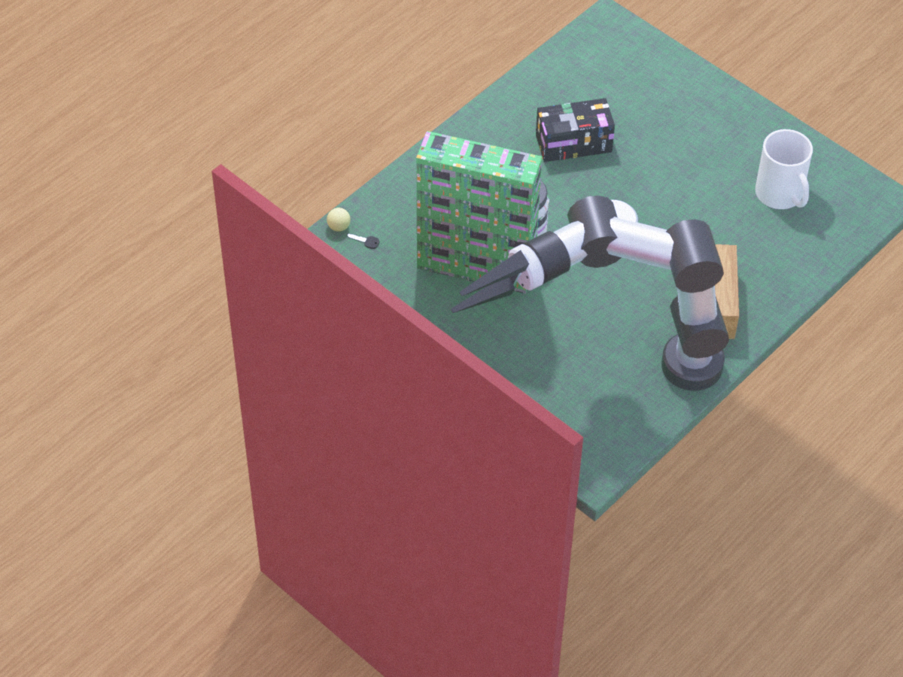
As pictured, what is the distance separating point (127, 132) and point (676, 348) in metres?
2.009

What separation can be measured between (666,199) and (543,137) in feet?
0.782

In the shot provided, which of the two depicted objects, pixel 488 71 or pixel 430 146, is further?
pixel 488 71

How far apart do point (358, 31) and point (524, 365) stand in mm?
1960

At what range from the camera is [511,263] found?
319.3 cm

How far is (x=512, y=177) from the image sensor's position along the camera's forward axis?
10.977ft

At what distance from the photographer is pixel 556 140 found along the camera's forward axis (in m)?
3.697

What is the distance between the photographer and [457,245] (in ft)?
11.525

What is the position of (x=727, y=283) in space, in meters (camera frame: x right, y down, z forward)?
(0.453, -0.090, 3.501)

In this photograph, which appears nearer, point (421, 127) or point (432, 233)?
point (432, 233)

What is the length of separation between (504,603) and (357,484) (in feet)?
1.121

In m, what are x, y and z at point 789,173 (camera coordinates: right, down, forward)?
(0.571, -0.279, 3.604)

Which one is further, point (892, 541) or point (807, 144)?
point (892, 541)

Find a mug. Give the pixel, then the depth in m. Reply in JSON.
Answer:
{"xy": [784, 170], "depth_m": 3.599}

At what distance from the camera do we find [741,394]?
180.69 inches

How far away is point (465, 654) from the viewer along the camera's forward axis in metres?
3.806

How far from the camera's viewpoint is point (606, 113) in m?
3.710

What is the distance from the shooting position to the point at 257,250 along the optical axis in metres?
3.393
